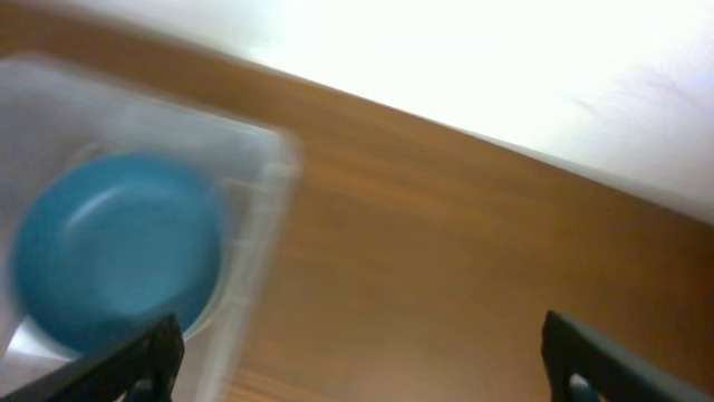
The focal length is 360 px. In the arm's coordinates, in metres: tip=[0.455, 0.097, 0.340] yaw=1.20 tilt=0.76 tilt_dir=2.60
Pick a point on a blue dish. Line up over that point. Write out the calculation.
Blue dish: pixel (115, 260)
Where the gripper would land: (305, 322)
Error right in the picture ~ -0.208 m
Error up in the picture ~ 0.060 m
Picture right, in the arm's axes = (cos(yaw), sin(yaw)) = (cos(1.20), sin(1.20)) = (0.362, 0.932)
Picture up, in the arm's axes = (-sin(yaw), cos(yaw)) = (-0.932, 0.362)
Move = error right * picture right + error up * picture up = -0.208 * (0.362, 0.932) + 0.060 * (-0.932, 0.362) = (-0.131, -0.172) m
Goal = tip + move = (0.455, 0.097) + (-0.131, -0.172) = (0.324, -0.075) m
Distance to move = sqrt((-0.131)**2 + (-0.172)**2) = 0.216 m
Lined up already (within 0.02 m)? 0.216 >= 0.02, so no
